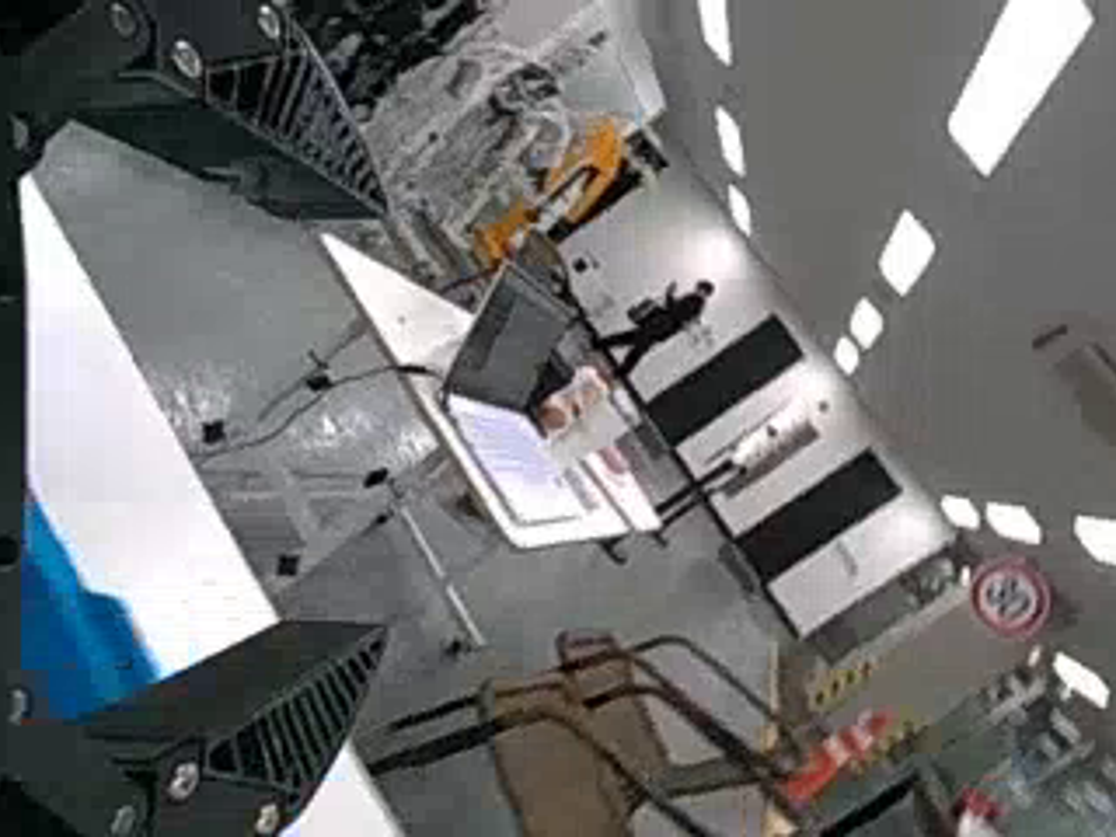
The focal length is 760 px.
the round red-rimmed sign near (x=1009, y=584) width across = 46 centimeters.
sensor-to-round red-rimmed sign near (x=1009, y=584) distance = 448 centimeters.
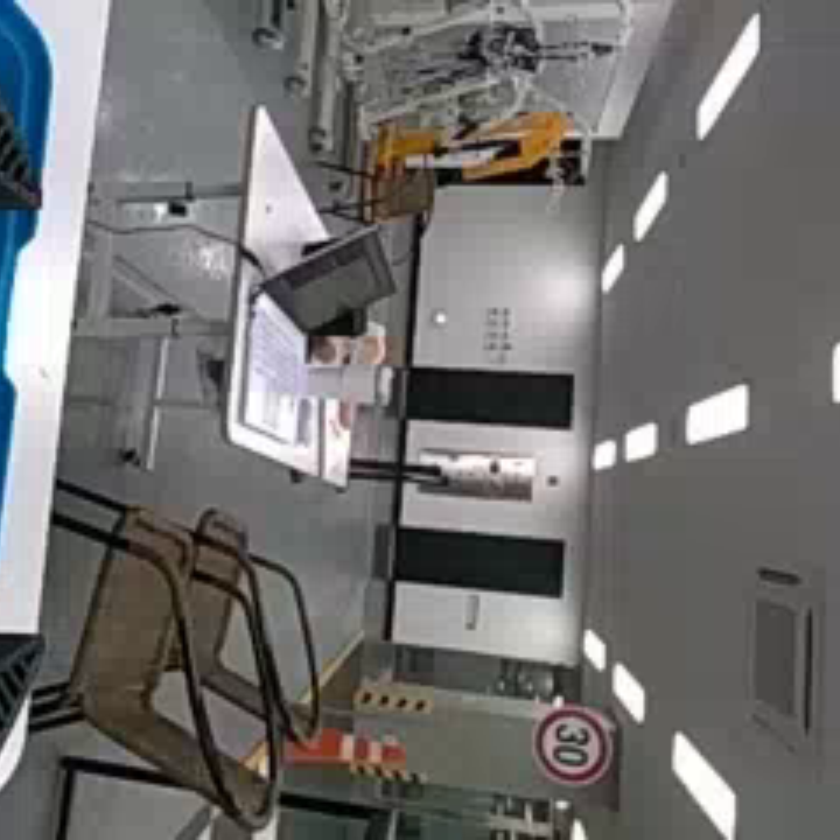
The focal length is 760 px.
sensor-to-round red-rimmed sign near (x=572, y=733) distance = 455 centimeters.
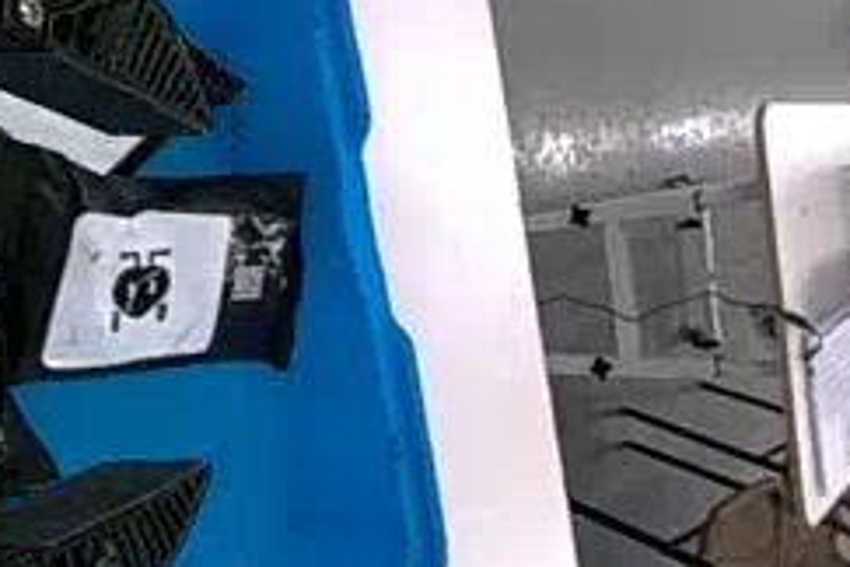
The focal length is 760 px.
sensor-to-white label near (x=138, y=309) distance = 27 centimeters.
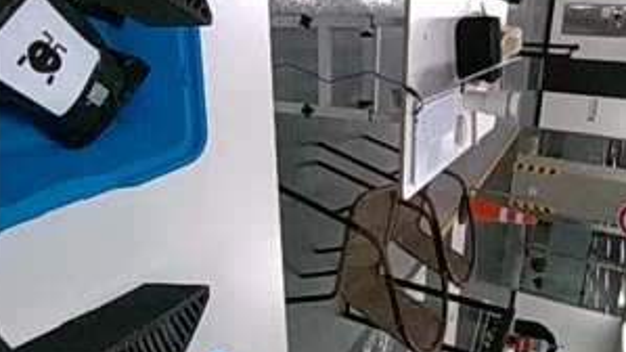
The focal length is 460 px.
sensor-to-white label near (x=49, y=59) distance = 30 centimeters.
